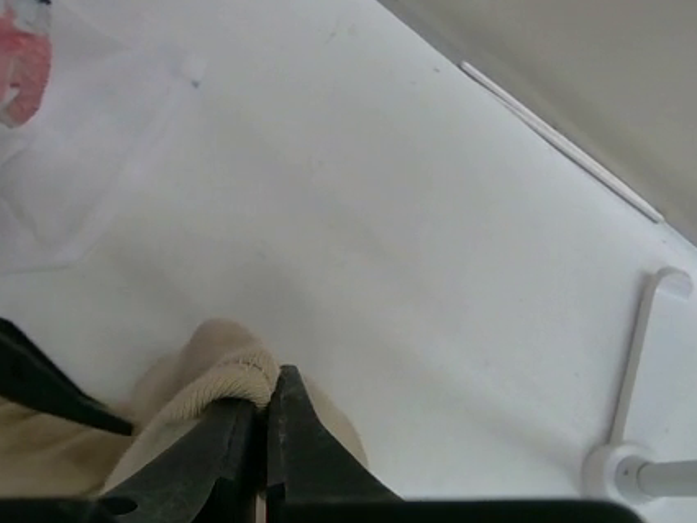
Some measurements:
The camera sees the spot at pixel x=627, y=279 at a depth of 59 centimetres.
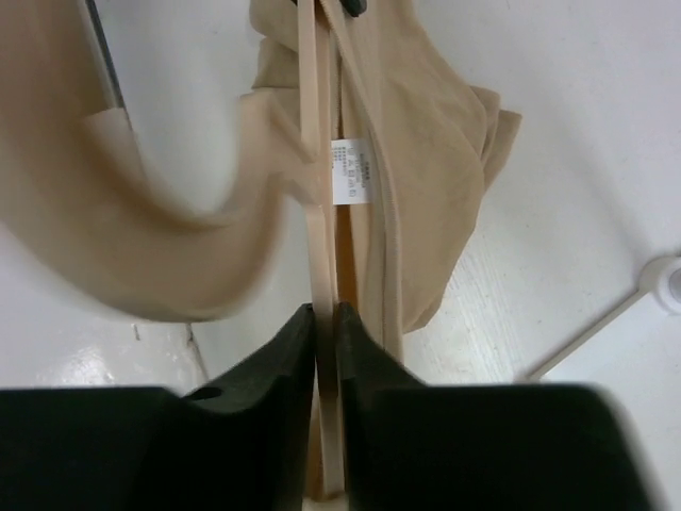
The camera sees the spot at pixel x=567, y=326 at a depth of 43 centimetres.
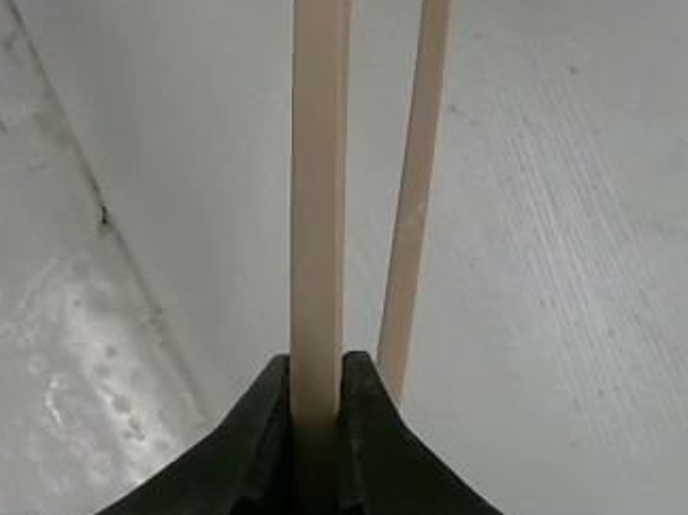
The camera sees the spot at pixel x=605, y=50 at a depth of 42 centimetres.
